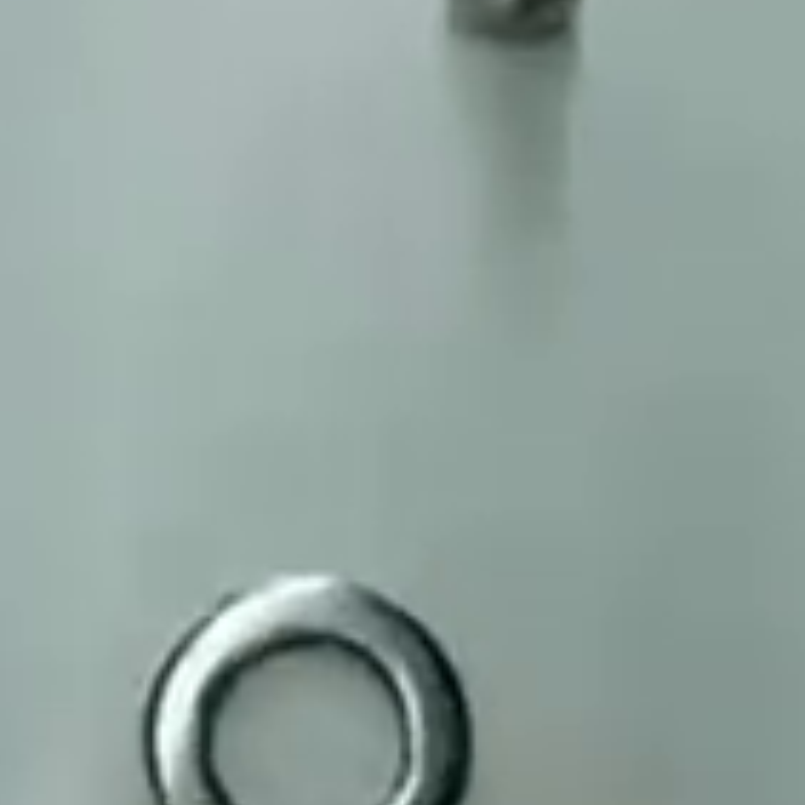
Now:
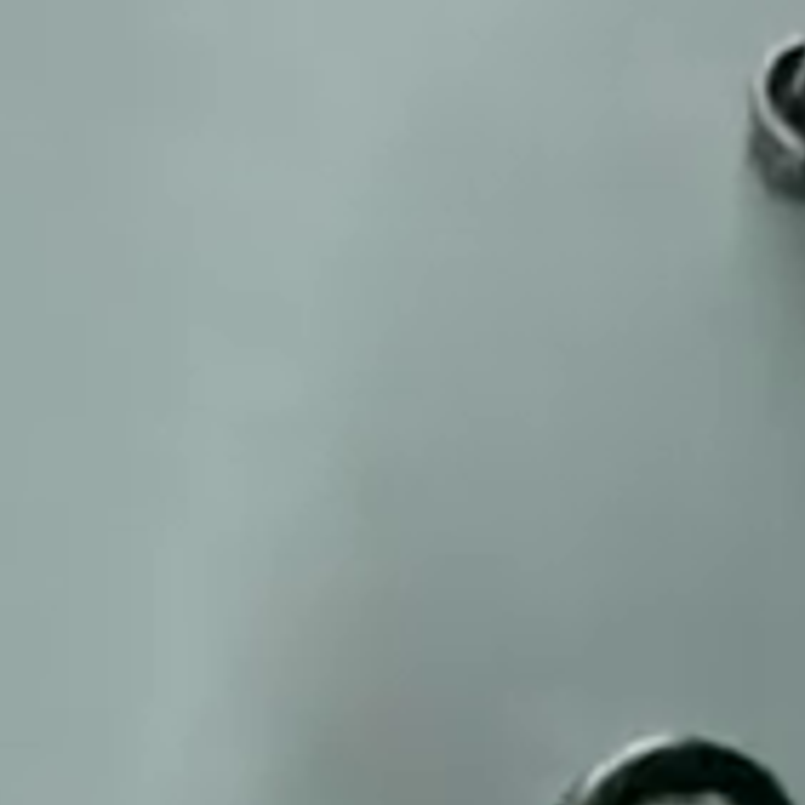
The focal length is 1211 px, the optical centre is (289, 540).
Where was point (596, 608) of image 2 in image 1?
[234, 440]
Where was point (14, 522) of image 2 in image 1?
out of view
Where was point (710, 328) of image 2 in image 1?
[388, 163]
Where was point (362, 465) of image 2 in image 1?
out of view
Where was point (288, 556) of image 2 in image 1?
out of view
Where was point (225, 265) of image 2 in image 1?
out of view
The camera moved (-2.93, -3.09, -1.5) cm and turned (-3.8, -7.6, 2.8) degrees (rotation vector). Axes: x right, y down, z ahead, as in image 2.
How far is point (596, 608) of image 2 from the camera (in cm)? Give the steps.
In image 1: (234, 440)
Lens distortion: small
With the camera's turn undone = (234, 440) rotated by (3.8, 7.6, -2.8) degrees = (388, 357)
Disparity in y = 357 - 608 = -251 px
Pixels from centre = 357 - 540 = -183 px
Depth = (focal length * move down - pixels from centre * move ahead) / disparity = (1211 * (-3.09) - (-183) * (-1.5)) / (-251) = (-3741.99 - 274.5) / (-251) = -4016.49 / (-251) = 16.0 cm
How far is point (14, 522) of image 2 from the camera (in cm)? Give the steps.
In image 1: out of view, so can't triangulate
Depth: about 17.0 cm
